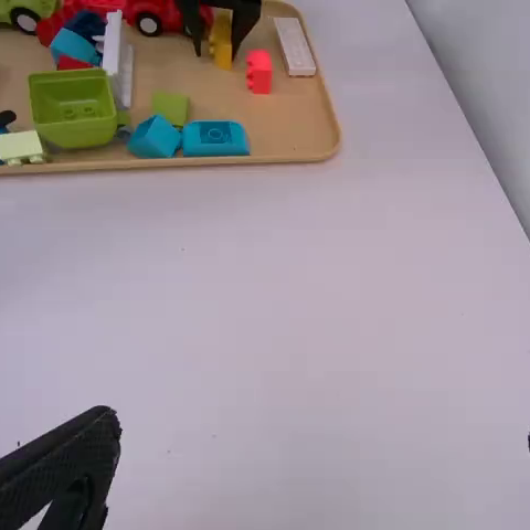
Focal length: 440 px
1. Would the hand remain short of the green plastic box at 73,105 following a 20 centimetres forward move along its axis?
Yes.
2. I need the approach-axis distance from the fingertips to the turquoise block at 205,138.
Roughly 35.8 centimetres.
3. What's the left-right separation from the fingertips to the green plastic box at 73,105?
23.5 centimetres to the left.
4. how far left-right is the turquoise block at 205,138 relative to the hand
11.8 centimetres to the left.
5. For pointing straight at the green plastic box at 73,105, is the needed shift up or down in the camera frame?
Up.
